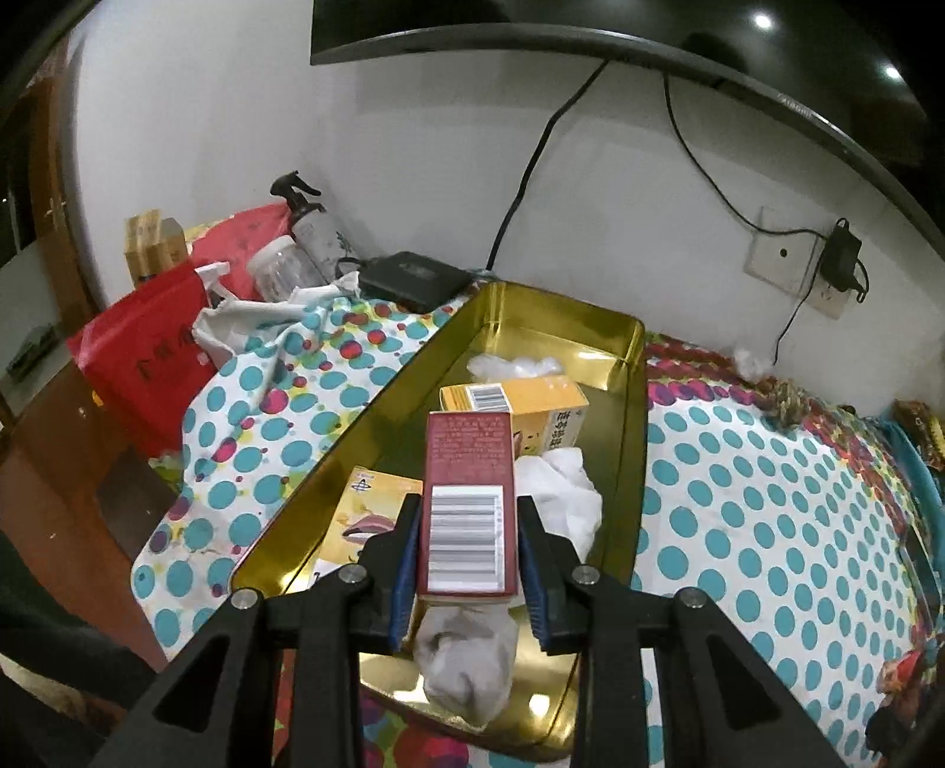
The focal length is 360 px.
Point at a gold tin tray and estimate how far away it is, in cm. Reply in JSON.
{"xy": [510, 321], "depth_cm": 35.9}
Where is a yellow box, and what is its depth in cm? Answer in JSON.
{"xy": [549, 406], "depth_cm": 20.7}
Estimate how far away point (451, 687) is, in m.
0.103
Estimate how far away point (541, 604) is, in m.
0.073
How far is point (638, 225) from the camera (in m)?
0.337
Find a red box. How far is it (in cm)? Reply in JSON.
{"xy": [471, 521], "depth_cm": 10.3}
